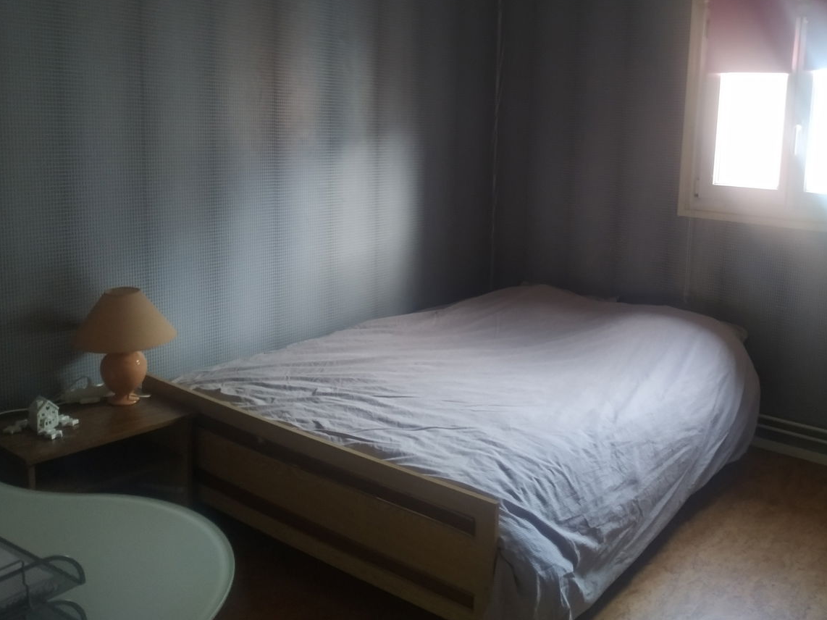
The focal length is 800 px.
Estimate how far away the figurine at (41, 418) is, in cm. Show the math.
Opposite edges: (3, 430), (79, 423)
Physical span ≈ 20.9 cm
Apparent span = √((79 - 3)² + (430 - 423)²) = 76 px
Distance = focal length × physical span / apparent span = 800 × 20.9 / 76 = 220.0 cm
